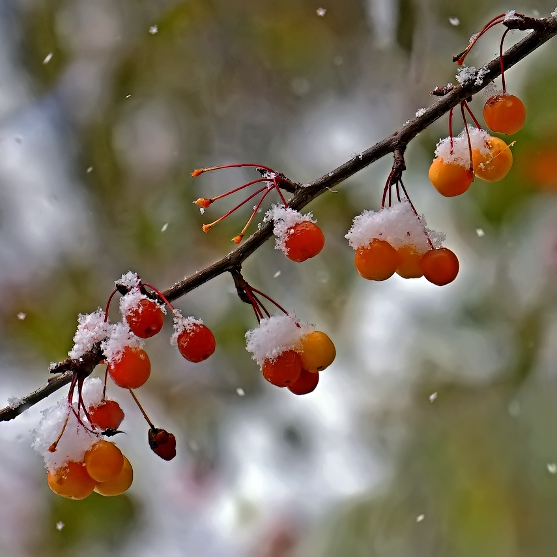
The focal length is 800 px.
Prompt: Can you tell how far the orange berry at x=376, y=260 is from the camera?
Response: I'd estimate 7.3 inches.

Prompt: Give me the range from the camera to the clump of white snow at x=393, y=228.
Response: 7.6 inches from the camera.

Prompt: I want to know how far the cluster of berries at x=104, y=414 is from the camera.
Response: Approximately 7.8 inches.

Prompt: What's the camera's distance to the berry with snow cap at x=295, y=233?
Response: It's roughly 7.3 inches from the lens.

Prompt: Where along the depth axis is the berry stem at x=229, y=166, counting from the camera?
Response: 7.9 inches, roughly.

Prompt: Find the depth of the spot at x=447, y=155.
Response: 7.7 inches or so.

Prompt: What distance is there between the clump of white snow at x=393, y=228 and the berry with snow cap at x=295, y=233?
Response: approx 1.0 inches

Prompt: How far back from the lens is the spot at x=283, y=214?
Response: Its depth is about 7.4 inches.

